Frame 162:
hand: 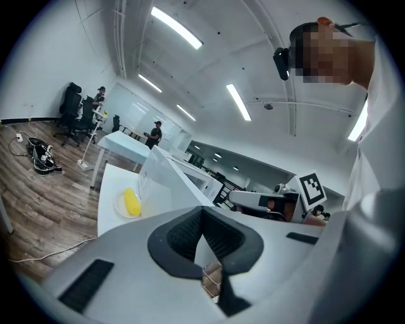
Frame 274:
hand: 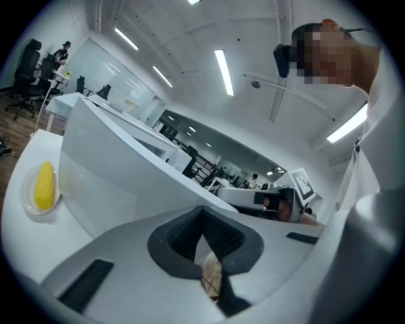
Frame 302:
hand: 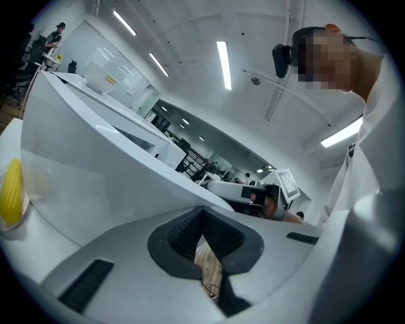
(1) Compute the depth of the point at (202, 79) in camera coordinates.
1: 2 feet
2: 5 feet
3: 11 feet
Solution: 3: 11 feet
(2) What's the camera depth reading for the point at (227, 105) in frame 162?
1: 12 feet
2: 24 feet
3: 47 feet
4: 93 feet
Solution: 1: 12 feet
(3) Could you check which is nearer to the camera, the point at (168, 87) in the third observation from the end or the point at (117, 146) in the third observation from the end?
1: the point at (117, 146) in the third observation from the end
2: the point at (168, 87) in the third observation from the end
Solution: 1: the point at (117, 146) in the third observation from the end
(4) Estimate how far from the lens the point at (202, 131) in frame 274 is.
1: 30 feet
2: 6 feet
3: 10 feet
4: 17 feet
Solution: 4: 17 feet
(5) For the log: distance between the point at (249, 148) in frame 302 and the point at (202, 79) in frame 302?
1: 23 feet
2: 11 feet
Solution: 2: 11 feet
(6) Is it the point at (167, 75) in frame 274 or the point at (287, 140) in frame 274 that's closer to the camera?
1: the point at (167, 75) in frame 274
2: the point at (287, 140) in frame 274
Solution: 2: the point at (287, 140) in frame 274
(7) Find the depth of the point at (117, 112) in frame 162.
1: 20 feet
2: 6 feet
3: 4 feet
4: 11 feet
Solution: 4: 11 feet
